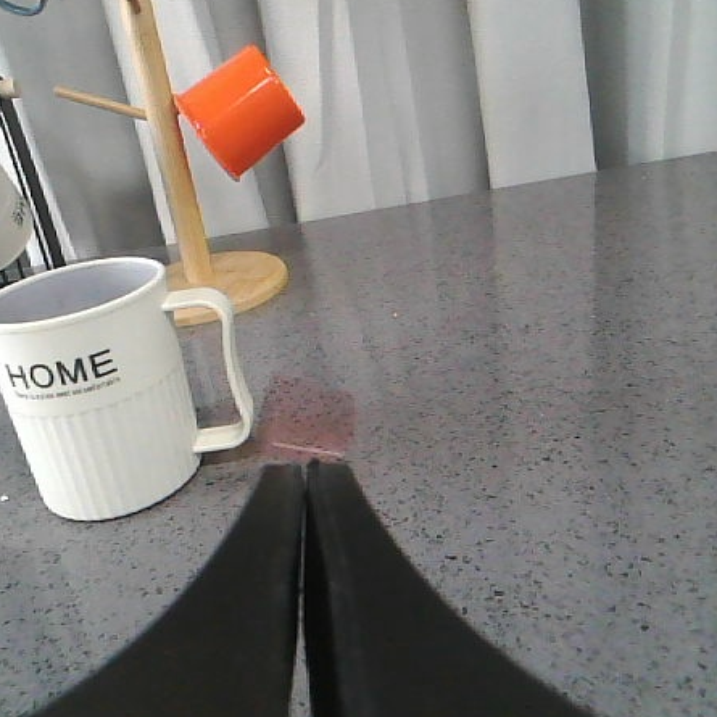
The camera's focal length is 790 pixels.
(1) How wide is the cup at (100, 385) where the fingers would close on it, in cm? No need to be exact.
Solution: 10 centimetres
